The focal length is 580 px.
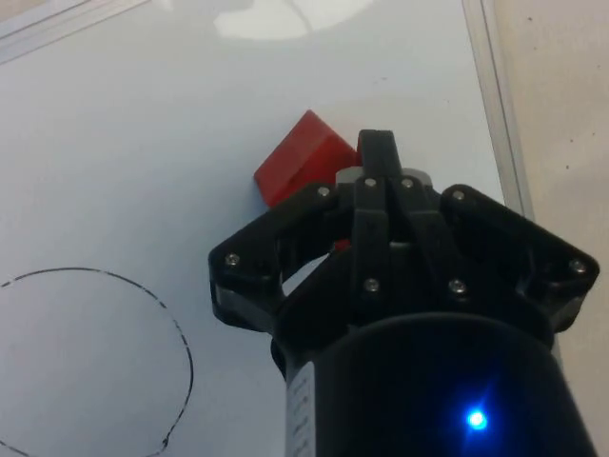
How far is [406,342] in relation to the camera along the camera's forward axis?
11.5 centimetres

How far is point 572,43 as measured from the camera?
33.2cm

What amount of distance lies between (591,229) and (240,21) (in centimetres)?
26.7

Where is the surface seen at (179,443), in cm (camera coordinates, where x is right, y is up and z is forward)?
(-8.6, -13.9, 39.6)

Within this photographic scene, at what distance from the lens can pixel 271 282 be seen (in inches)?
6.16

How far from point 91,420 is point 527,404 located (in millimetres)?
334

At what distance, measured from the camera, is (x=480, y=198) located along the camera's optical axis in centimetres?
18.1

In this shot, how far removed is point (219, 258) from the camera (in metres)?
0.160

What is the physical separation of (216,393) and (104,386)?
71 mm

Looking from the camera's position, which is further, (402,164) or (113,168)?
(402,164)

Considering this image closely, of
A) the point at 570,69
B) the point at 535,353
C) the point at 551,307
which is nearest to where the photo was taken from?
the point at 535,353

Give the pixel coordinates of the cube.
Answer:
[300,160]

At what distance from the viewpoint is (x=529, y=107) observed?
1.126 feet

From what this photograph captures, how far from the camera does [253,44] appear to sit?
0.296 metres

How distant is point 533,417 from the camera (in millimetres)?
101

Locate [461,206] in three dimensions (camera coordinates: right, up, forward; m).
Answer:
(0.048, 0.010, 0.180)

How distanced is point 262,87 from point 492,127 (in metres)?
0.139

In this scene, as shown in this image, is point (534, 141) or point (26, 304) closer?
point (26, 304)
